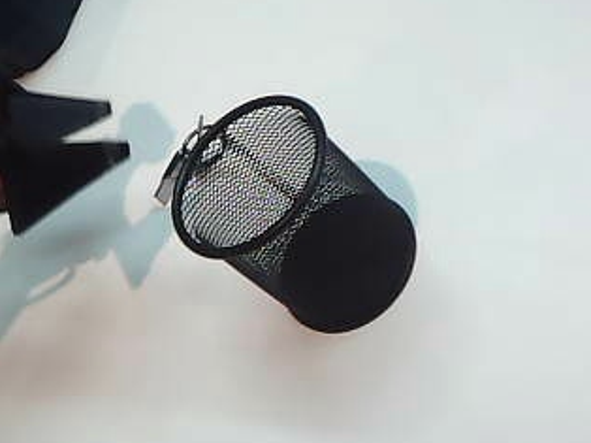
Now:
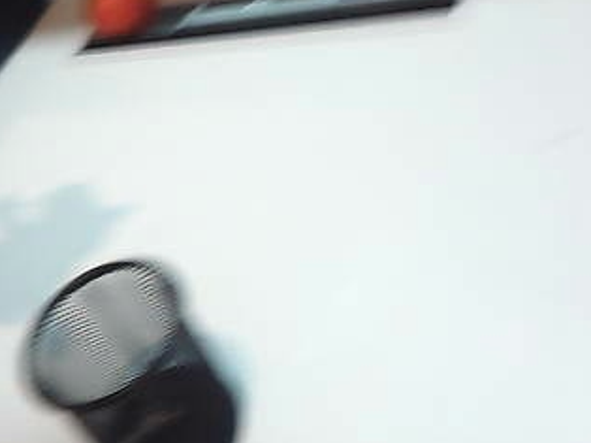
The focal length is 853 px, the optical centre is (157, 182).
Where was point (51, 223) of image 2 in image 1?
[178, 94]
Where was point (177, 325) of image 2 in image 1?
[316, 150]
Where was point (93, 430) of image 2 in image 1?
[247, 273]
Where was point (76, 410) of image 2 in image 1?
[228, 255]
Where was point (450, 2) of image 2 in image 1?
out of view
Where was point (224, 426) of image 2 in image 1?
[387, 248]
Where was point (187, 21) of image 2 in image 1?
out of view
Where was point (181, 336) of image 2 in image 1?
[322, 161]
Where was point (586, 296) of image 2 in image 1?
out of view
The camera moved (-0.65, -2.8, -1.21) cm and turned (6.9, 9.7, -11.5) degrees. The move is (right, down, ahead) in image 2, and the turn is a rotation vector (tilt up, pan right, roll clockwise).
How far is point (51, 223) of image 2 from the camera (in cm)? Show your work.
Same point in image 1: (178, 94)
Lens distortion: small
Corrected for the turn = (178, 94) rotated by (-6.9, -9.7, 11.5) degrees = (41, 188)
Parallax in y = 188 - 223 = -35 px
Pixels from centre = 188 - 182 = 6 px
Depth = (focal length × move down - pixels from centre × move ahead) / parallax = (853 × (-2.8) - 6 × (-1.21)) / (-35) = (-2388.4 - (-7.26)) / (-35) = -2381.14 / (-35) = 68.0 cm
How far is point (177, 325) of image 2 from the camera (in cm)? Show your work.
Same point in image 1: (316, 150)
Lens distortion: small
Corrected for the turn = (316, 150) rotated by (-6.9, -9.7, 11.5) degrees = (164, 270)
Parallax in y = 270 - 325 = -55 px
Pixels from centre = 270 - 182 = 88 px
Depth = (focal length × move down - pixels from centre × move ahead) / parallax = (853 × (-2.8) - 88 × (-1.21)) / (-55) = (-2388.4 - (-106.48)) / (-55) = -2281.92 / (-55) = 41.5 cm
